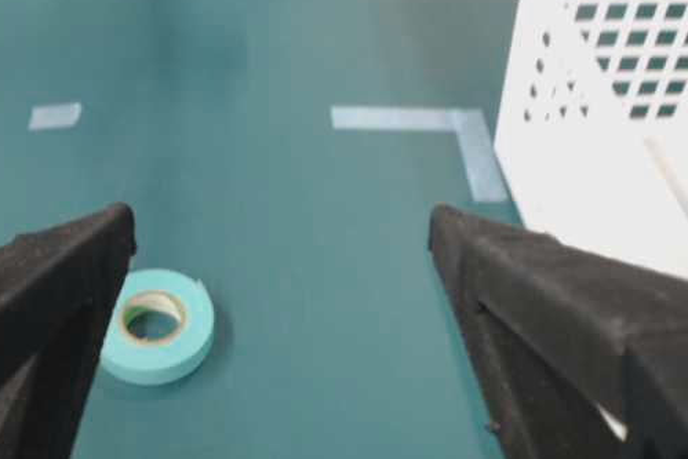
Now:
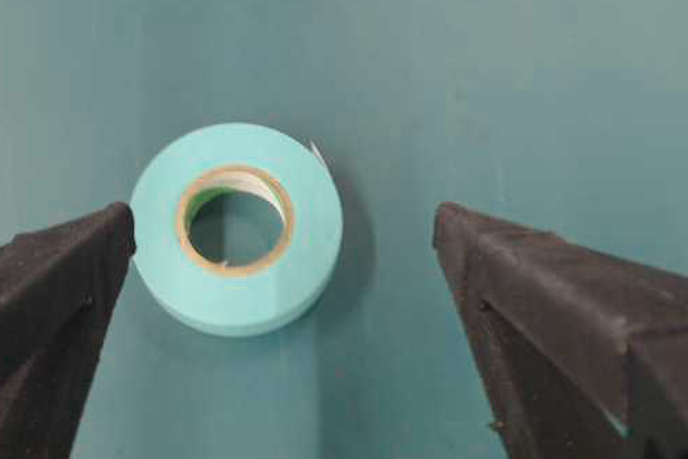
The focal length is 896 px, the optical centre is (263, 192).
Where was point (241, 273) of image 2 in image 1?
[155, 344]
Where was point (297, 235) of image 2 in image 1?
[188, 324]
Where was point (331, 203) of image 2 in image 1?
[209, 309]
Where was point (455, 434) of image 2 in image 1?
[280, 437]
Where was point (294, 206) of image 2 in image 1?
[187, 309]
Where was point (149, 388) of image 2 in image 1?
[96, 413]
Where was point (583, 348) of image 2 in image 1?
on the gripper
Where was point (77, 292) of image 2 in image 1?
on the gripper
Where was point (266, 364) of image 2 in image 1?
[168, 400]
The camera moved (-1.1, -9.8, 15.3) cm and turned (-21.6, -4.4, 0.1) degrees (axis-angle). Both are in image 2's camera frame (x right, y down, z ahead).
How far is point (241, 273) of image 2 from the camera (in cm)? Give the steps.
Same point in image 1: (155, 344)
Lens distortion: small
Without the rotation = (155, 344) rotated by (21.6, 4.4, -0.1) degrees = (225, 2)
Shift in y = 2 - 273 = -271 px
Pixels from centre = 2 - 192 = -190 px
Depth = (focal length * move down - pixels from centre * move ahead) / shift = (896 * (-9.8) - (-190) * 15.3) / (-271) = (-8780.8 - (-2907)) / (-271) = -5873.8 / (-271) = 21.7 cm
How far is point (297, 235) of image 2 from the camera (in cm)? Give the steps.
Same point in image 1: (188, 324)
Lens distortion: small
Without the rotation = (188, 324) rotated by (21.6, 4.4, -0.1) degrees = (257, -18)
Shift in y = -18 - 235 = -253 px
Pixels from centre = -18 - 192 = -210 px
Depth = (focal length * move down - pixels from centre * move ahead) / shift = (896 * (-9.8) - (-210) * 15.3) / (-253) = (-8780.8 - (-3213)) / (-253) = -5567.8 / (-253) = 22.0 cm
